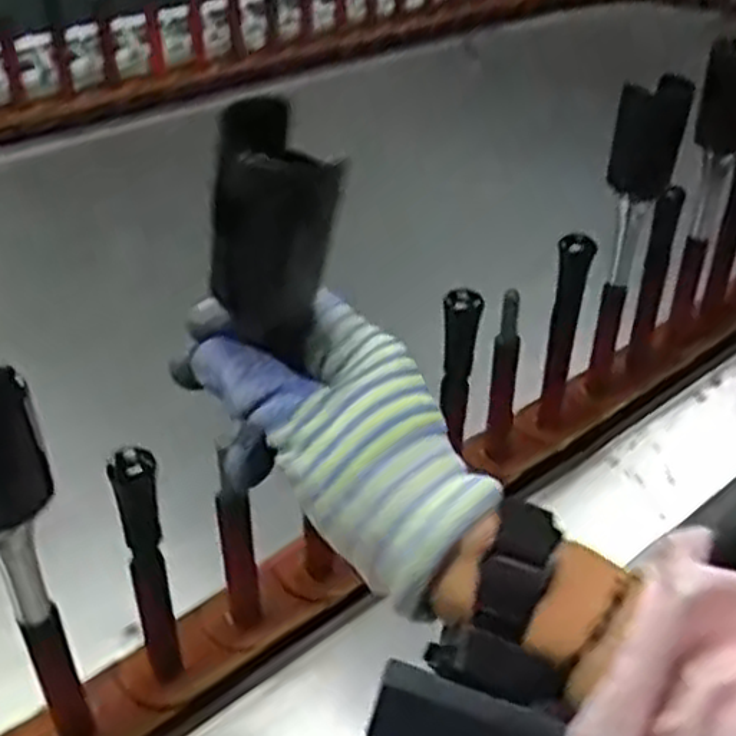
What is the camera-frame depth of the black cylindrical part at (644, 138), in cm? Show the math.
Edges: (665, 74), (633, 202)
Real size parallel to the image plane ≈ 8.2 cm
Apparent size = √((665 - 633)² + (202 - 74)²) = 132 px
Focal length ≈ 980 px
Distance from the camera = focal length · real size / apparent size = 980 · 8.2 / 132 = 60.9 cm
